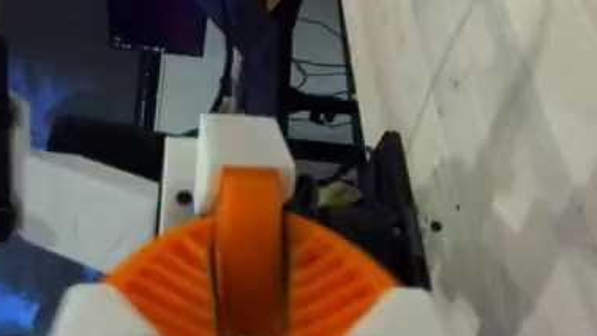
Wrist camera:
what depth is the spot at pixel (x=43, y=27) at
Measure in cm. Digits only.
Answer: 276.1
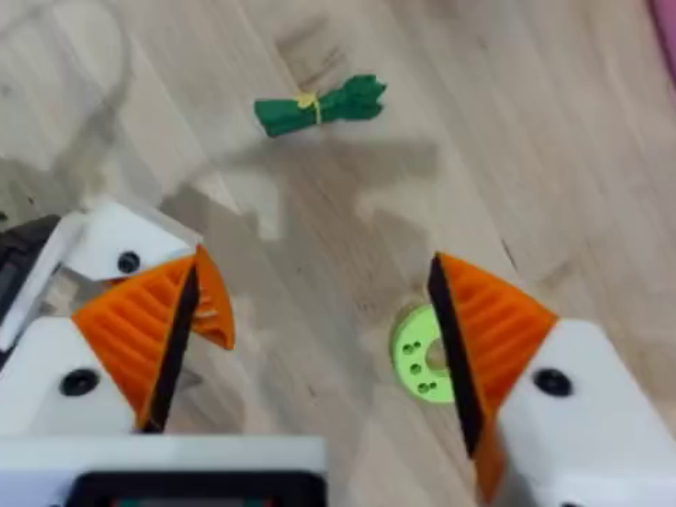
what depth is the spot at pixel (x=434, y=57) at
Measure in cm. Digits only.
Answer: 41.8
